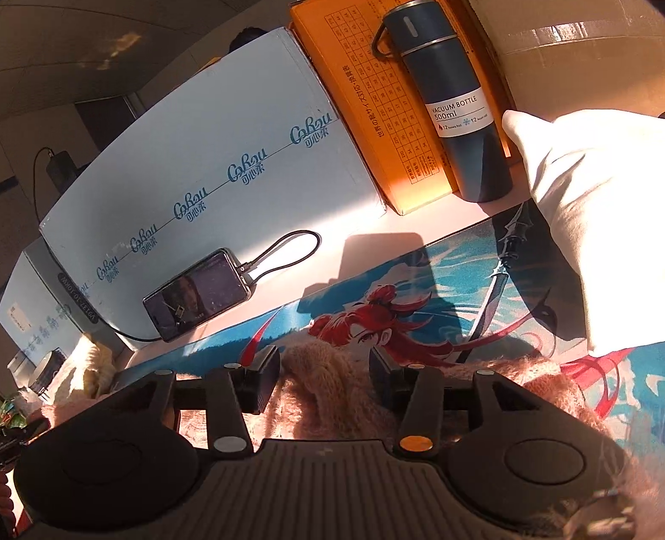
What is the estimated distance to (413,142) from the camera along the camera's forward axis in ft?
1.092

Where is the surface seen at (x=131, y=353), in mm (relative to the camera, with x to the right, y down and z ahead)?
(-341, 142, 446)

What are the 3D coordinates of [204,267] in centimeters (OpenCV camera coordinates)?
(-16.3, -0.3, 38.2)

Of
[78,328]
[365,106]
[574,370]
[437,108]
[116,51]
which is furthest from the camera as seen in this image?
[116,51]

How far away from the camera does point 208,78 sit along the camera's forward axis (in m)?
0.296

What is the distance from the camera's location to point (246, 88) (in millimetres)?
308

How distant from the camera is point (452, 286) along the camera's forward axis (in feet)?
0.743

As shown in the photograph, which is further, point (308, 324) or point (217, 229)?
point (217, 229)

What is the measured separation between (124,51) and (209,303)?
3.536m

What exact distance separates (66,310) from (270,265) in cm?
39.0

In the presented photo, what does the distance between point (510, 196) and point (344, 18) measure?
262 millimetres

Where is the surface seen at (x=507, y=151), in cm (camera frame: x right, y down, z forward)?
(20.3, -13.7, 30.5)

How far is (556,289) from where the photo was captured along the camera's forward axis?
167mm

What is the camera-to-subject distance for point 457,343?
18.0cm

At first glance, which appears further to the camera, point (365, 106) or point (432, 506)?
point (365, 106)

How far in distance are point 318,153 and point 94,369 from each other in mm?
443

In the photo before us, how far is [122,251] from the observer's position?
1.206 feet

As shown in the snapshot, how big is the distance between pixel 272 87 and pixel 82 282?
397 millimetres

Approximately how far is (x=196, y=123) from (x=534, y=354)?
387mm

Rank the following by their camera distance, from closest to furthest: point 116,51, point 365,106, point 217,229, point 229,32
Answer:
point 365,106 → point 217,229 → point 116,51 → point 229,32

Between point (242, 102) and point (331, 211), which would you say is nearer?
point (242, 102)

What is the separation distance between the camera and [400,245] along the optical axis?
32.2 centimetres

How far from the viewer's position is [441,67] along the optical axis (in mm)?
240
